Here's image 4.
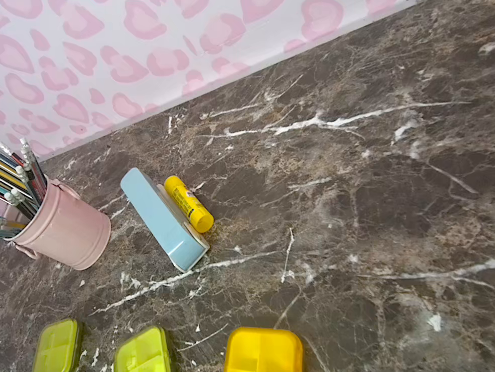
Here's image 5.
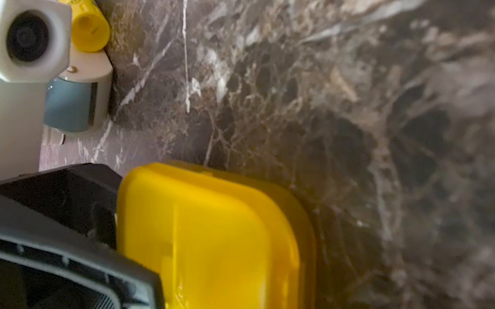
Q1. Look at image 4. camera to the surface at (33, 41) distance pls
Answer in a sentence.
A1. The depth is 21.6 inches.

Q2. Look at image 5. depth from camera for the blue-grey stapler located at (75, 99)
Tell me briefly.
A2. 8.5 inches, roughly.

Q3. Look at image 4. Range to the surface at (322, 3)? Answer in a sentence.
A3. The camera is 18.9 inches from the surface at (322, 3).

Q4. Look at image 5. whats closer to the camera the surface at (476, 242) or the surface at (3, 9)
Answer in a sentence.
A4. The surface at (476, 242) is the nearer one.

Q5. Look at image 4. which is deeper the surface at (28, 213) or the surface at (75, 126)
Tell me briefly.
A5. Looks like the surface at (75, 126).

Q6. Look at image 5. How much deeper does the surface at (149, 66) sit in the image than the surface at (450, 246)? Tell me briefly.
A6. 4.4 inches more distance.

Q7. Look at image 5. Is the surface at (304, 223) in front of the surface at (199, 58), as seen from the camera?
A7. Yes

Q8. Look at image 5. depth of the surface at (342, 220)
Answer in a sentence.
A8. Its depth is about 3.6 inches.

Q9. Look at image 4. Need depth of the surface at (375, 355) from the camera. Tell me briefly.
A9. Close to 10.8 inches.

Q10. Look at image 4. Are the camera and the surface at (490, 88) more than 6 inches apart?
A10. Yes

